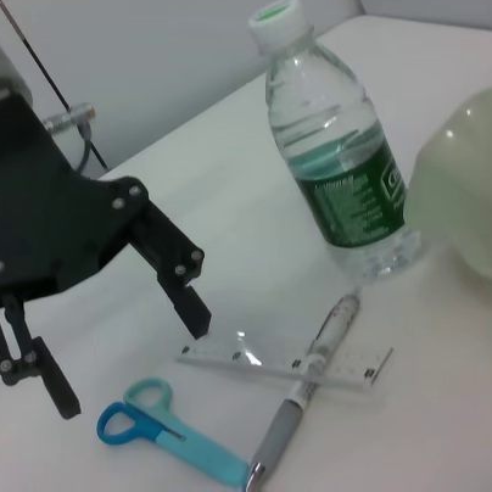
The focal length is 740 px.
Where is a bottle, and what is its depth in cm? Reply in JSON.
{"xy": [326, 129], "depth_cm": 41.9}
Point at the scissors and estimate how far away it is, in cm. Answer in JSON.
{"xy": [156, 424], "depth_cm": 43.9}
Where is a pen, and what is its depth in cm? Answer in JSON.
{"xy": [288, 418], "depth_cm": 39.0}
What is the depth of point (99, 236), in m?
0.327
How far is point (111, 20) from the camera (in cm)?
81.7
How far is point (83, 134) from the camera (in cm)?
86.2
